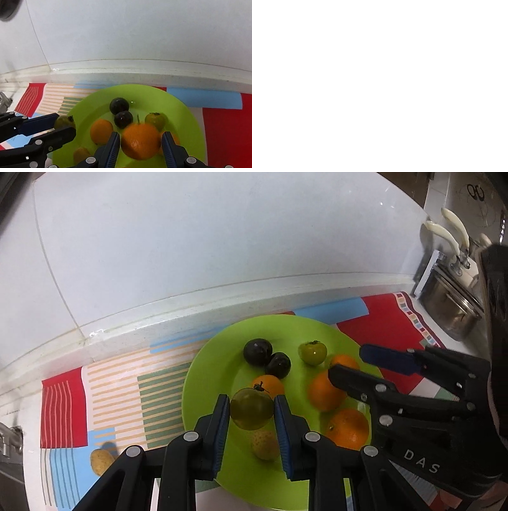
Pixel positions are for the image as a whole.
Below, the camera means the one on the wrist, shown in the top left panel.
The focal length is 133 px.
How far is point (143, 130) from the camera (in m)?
0.112
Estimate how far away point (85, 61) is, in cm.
24.1
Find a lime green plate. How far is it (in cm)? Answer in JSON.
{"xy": [190, 124], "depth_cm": 18.0}
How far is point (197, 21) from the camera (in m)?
0.157
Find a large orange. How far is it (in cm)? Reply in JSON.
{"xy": [140, 141], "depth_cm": 10.7}
